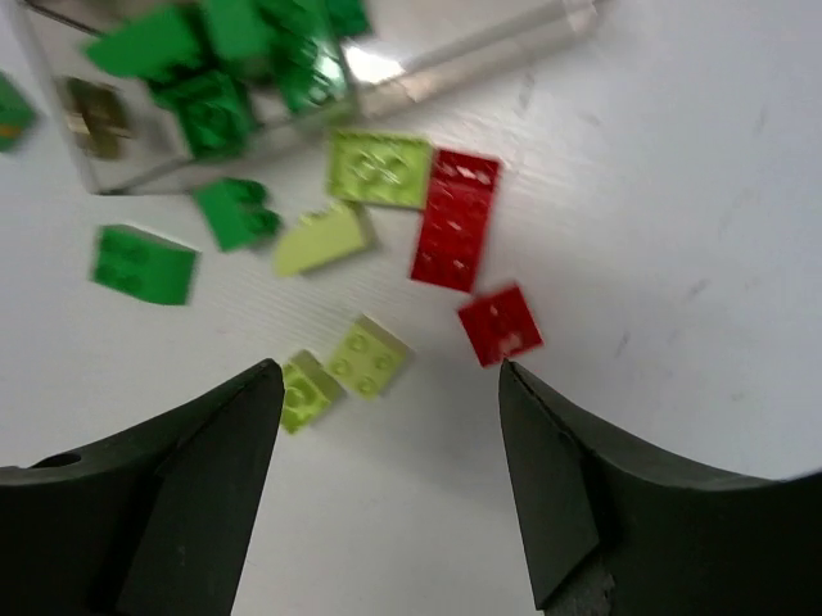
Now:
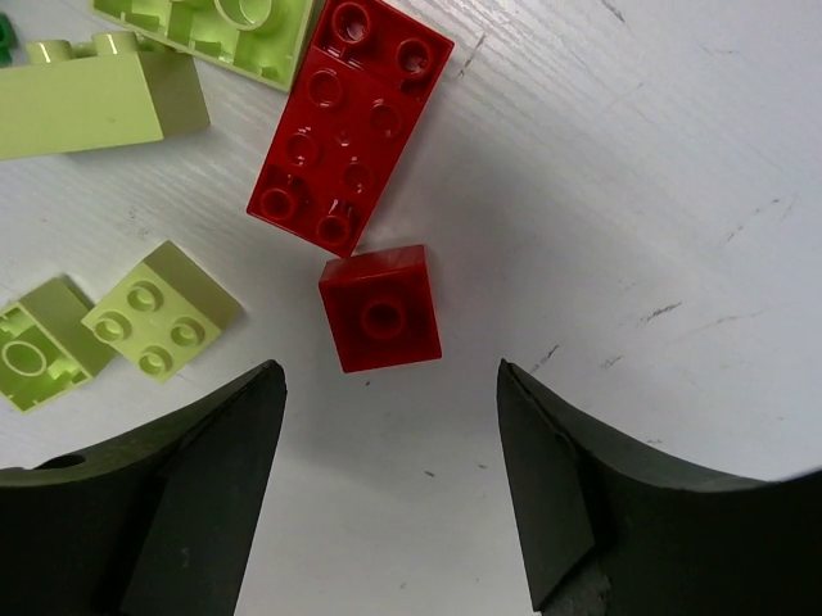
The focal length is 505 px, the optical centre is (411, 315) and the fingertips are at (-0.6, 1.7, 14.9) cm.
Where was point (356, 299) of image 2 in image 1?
[481, 316]
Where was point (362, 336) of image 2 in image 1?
[489, 340]
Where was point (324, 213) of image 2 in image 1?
[451, 268]
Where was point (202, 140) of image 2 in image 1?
[376, 251]
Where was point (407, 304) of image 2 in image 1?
[513, 313]
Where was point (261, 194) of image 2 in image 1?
[414, 266]
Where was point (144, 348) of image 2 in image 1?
[359, 377]
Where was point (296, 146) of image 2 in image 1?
[430, 236]
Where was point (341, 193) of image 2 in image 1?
[459, 255]
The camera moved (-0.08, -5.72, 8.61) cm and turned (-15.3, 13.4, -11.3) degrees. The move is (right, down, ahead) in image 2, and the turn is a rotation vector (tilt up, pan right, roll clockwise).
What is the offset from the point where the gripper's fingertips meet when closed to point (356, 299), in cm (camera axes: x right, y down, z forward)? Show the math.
Match in image 1: (481, 316)
Lens distortion: small
Corrected for the turn = (481, 316) rotated by (15.3, -13.4, 11.3) degrees = (375, 181)
Shift in y = 181 − 299 = -118 px
Pixels from centre = 181 − 315 = -134 px
Depth = (focal length × move down − pixels from centre × move ahead) / shift = (505 × (-5.72) − (-134) × 8.61) / (-118) = (-2888.6 − (-1153.74)) / (-118) = -1734.86 / (-118) = 14.7 cm
Right of the camera = (x − centre x) × depth / focal length = (356 − 411) × 14.7 / 505 = -1.6 cm
Down from the camera = (y − centre y) × depth / focal length = (299 − 315) × 14.7 / 505 = -0.5 cm
From the fingertips = (right, down, depth) − fingertips = (-1.6, -0.5, 14.7) − (-0.6, 1.7, 14.9) = (-1.0, -2.2, -0.2) cm
Is that point where the fingertips would close? maybe
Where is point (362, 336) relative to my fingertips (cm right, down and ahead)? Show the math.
Match in image 1: (489, 340)
Lens distortion: small
Corrected for the turn = (489, 340) rotated by (15.3, -13.4, 11.3) degrees = (378, 207)
Shift in y = 207 − 336 = -129 px
Pixels from centre = 207 − 315 = -108 px
Depth = (focal length × move down − pixels from centre × move ahead) / shift = (505 × (-5.72) − (-108) × 8.61) / (-129) = (-2888.6 − (-929.88)) / (-129) = -1958.72 / (-129) = 15.2 cm
Right of the camera = (x − centre x) × depth / focal length = (362 − 411) × 15.2 / 505 = -1.5 cm
Down from the camera = (y − centre y) × depth / focal length = (336 − 315) × 15.2 / 505 = 0.6 cm
From the fingertips = (right, down, depth) − fingertips = (-1.5, 0.6, 15.2) − (-0.6, 1.7, 14.9) = (-0.9, -1.1, 0.3) cm
Is that point where the fingertips would close? maybe
